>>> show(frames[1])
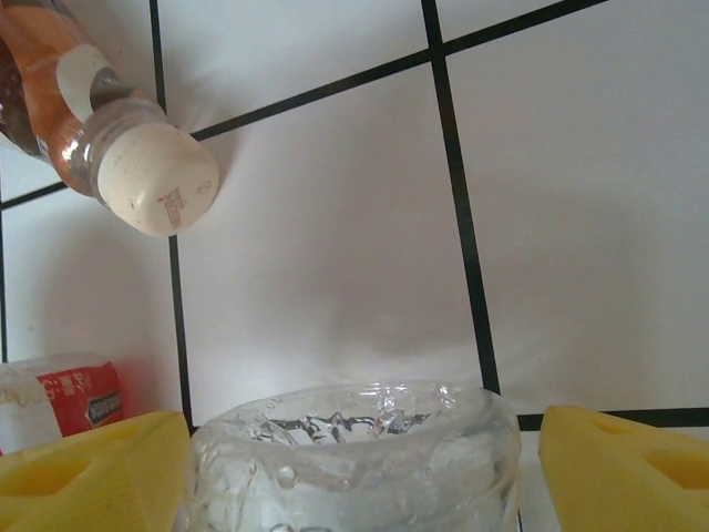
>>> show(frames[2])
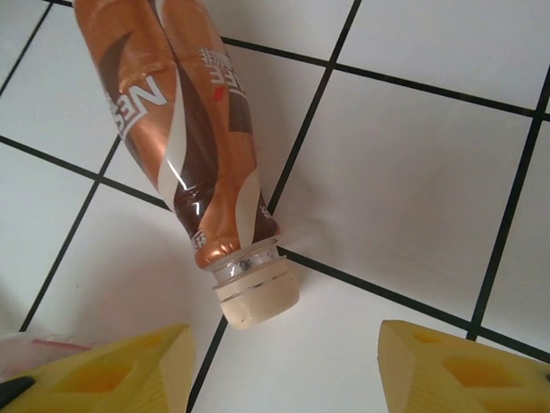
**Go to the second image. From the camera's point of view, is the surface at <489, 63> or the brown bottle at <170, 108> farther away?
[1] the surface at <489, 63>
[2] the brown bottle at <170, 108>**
[1]

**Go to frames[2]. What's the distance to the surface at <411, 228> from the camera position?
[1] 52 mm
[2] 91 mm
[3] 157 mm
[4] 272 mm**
[3]

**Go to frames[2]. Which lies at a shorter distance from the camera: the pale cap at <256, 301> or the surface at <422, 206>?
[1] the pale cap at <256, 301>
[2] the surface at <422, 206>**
[1]

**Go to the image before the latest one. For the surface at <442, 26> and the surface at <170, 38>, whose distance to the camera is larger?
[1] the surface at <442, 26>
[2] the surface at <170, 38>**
[2]

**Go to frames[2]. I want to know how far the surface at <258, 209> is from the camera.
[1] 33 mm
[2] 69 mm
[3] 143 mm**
[3]

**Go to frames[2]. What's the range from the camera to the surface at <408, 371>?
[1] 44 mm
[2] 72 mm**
[2]

